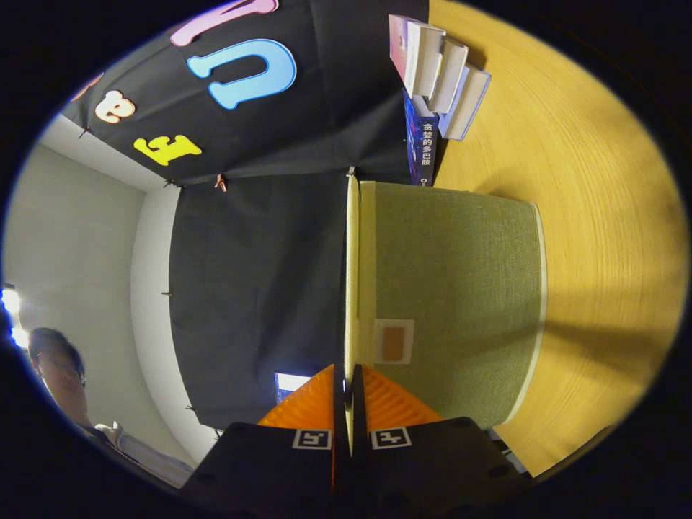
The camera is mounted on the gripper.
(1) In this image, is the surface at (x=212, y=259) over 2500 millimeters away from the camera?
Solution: no
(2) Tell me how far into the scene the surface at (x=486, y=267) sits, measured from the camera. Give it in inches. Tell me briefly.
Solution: From the viewpoint of this photo, the surface at (x=486, y=267) is 6.1 inches away.
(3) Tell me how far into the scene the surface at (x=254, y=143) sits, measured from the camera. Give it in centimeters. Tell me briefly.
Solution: The surface at (x=254, y=143) sits 90.7 centimeters from the camera.
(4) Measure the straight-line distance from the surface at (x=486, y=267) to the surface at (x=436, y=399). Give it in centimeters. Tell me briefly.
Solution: Straight-line distance, the surface at (x=486, y=267) to the surface at (x=436, y=399): 12.5 centimeters.
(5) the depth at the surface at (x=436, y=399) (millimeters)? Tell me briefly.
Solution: The estimated depth of the surface at (x=436, y=399) from the camera is 145 millimeters.
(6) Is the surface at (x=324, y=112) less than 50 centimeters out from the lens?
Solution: no
